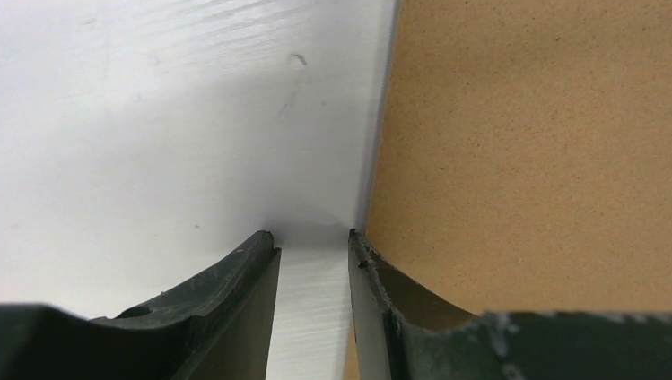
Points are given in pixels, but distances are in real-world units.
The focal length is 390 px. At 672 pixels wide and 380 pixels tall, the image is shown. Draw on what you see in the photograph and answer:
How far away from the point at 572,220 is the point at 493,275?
0.119 feet

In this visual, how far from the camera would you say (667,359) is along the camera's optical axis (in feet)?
0.10

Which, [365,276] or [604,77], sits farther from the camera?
[604,77]

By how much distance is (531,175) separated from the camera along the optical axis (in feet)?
0.45

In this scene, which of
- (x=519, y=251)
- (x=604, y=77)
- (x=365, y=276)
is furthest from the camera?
(x=519, y=251)

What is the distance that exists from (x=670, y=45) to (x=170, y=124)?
0.514 ft

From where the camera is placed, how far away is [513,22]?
0.12 meters

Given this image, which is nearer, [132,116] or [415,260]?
[132,116]

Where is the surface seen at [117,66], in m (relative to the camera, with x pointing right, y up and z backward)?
(-0.067, 0.038, -0.117)

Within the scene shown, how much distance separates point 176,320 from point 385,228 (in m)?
0.10

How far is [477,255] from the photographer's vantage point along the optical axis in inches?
6.07

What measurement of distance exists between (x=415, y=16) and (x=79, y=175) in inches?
4.91

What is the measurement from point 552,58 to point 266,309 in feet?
0.39

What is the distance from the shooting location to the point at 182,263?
0.505 ft

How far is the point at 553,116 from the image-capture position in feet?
0.42

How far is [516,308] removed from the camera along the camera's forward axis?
0.17 m

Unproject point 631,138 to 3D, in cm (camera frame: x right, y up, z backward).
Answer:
(10.0, 1.7, -13.3)

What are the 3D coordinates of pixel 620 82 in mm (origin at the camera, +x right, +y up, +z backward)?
(89, 34, -124)

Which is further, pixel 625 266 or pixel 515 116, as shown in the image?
pixel 625 266

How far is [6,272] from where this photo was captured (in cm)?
15.5

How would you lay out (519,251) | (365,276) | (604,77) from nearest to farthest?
(365,276) → (604,77) → (519,251)

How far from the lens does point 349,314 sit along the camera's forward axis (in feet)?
0.55

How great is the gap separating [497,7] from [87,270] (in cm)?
17.6
